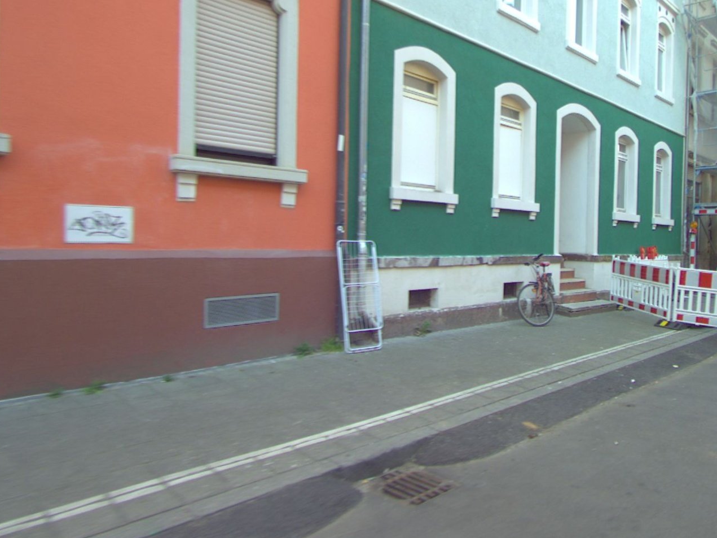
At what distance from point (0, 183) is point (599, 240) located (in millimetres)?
10643

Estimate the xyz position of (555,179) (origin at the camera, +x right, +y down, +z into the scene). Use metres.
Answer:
(3.72, -1.61, 10.28)

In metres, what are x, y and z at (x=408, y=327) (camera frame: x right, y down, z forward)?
(0.70, 0.78, 7.71)

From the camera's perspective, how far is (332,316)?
678cm

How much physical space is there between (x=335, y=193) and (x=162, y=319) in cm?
251

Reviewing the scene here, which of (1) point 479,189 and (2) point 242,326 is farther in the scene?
(1) point 479,189

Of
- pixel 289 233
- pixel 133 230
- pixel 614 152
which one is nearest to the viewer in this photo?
pixel 133 230

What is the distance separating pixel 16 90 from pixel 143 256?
5.32ft

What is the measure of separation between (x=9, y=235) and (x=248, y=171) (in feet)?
7.10

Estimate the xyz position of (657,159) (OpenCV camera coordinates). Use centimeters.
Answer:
(756, -265, 1359)

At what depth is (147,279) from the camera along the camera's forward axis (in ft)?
17.4

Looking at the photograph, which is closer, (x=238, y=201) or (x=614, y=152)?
(x=238, y=201)

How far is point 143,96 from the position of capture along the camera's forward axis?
5290 millimetres

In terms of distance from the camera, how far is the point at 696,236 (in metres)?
16.6

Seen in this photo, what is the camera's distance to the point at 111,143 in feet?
16.8

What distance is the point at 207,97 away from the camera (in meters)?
5.82

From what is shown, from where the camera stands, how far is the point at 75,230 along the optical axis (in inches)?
197

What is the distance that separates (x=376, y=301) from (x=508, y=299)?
3304 mm

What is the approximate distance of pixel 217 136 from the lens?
590 cm

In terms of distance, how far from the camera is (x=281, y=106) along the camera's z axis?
6302 mm

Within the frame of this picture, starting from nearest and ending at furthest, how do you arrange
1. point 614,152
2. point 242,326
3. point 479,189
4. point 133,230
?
point 133,230 < point 242,326 < point 479,189 < point 614,152

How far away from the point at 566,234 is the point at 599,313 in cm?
221

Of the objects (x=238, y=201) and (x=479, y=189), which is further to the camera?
(x=479, y=189)
